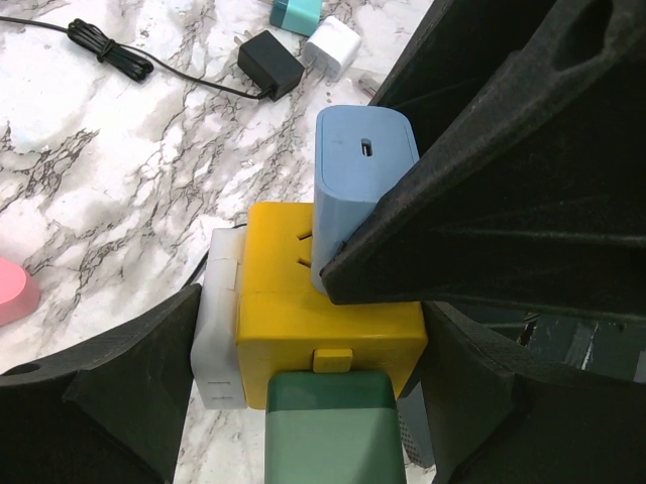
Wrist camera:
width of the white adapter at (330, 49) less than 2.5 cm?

no

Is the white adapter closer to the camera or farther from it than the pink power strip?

farther

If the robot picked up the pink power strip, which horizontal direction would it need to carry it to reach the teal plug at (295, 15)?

right

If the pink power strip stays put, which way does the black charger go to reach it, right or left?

left

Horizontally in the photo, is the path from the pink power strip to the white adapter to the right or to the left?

right

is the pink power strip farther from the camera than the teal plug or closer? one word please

closer

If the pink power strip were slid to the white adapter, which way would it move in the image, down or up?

up

